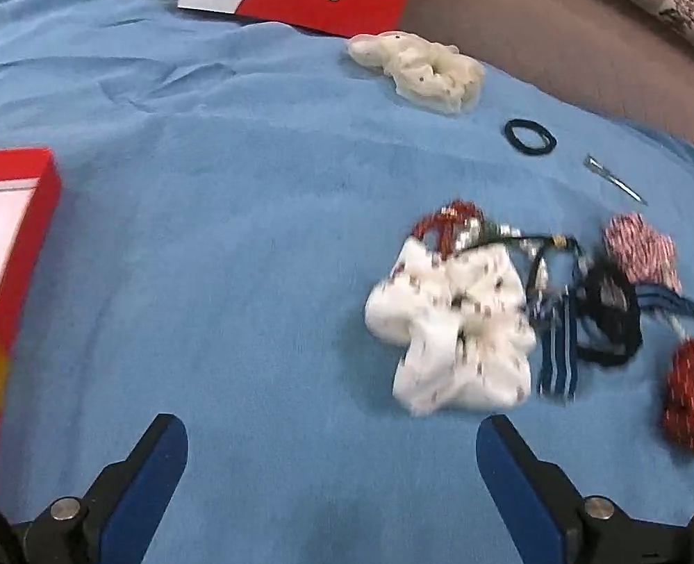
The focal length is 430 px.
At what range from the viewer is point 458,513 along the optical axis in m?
0.157

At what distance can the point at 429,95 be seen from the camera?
33.7 centimetres

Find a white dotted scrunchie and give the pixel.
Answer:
(458,326)

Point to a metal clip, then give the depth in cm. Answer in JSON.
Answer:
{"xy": [615, 180], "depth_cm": 36.2}

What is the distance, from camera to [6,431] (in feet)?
0.419

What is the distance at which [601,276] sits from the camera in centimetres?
24.6

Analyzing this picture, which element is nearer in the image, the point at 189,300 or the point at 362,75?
the point at 189,300

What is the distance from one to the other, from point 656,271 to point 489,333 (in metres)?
0.182

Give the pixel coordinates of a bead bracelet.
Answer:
[448,226]

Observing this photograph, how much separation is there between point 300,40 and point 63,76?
0.740 feet

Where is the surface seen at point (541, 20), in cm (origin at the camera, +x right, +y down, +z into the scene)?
(25.5, -34.4, 43.9)

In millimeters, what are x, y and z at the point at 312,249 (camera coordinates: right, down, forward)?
(-18, -17, 219)

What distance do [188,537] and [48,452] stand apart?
0.219 ft

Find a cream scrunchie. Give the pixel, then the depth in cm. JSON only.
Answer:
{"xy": [420, 69], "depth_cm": 33.0}

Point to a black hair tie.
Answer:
(529, 137)

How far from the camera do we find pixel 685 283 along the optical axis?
0.972 ft

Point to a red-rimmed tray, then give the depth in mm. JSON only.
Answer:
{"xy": [17, 285], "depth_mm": 154}

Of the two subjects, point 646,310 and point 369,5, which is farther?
point 369,5

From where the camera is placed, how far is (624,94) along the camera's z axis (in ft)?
1.590

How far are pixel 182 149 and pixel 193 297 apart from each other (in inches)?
4.13

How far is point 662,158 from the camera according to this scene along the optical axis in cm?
46.3

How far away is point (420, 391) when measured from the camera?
0.560 feet

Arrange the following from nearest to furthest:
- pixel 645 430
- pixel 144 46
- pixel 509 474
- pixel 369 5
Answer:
pixel 509 474 → pixel 645 430 → pixel 144 46 → pixel 369 5
